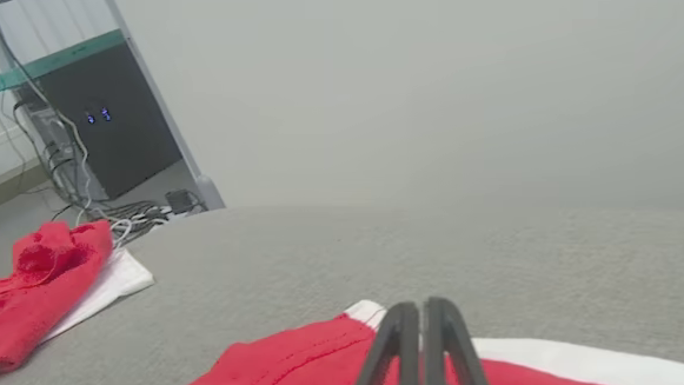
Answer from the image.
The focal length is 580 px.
**Camera-to-surface at (446, 241) range (m)? Reply in plain English.**
The depth of the surface at (446, 241) is 0.352 meters.

**Which is farther from the spot the photo was taken from, the surface at (137, 178) or the surface at (164, 254)? Reply in plain English.**
Comparing how far the surface at (137, 178) and the surface at (164, 254) are from the camera, the farther is the surface at (137, 178).

**Range to the surface at (72, 210) (m)? Reply in plain English.**
From the lens, the surface at (72, 210) is about 2.326 meters away.

**Is it more than 0.8 meters from the camera to the surface at (639, 176)? Write 1 for yes and 0 for no.**
0

**If you measured straight from the surface at (639, 176) to the surface at (137, 178) with a ruler, what would you get (m)? Reply in plain English.**
In the real scene, the surface at (639, 176) and the surface at (137, 178) are separated by 2.072 meters, point to point.

**camera to the surface at (32, 277) distance pls
Measure in m. Reply in plain English.**
The surface at (32, 277) is at a depth of 0.486 meters.

